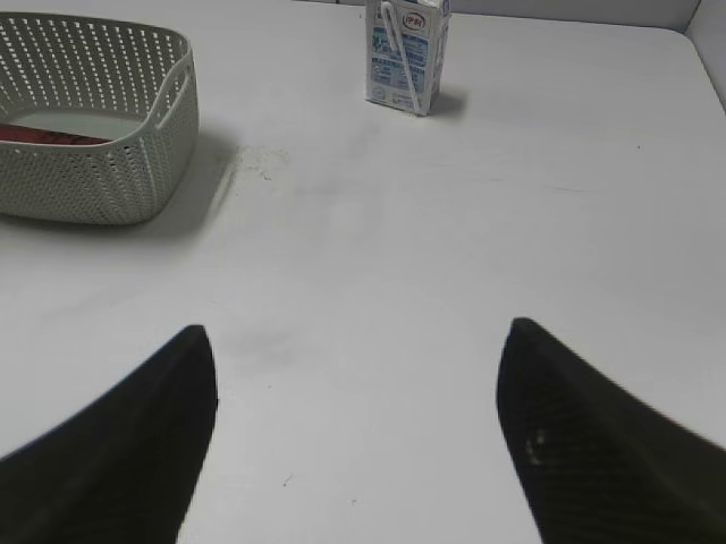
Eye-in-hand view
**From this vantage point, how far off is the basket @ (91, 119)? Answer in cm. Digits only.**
50.5

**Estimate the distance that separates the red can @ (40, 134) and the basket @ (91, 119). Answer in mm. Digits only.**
72

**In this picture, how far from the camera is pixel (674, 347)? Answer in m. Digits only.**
0.375

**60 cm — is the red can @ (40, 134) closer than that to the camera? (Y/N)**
Y

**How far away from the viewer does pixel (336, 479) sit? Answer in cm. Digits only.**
31.5

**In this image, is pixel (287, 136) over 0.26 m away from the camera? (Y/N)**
Y

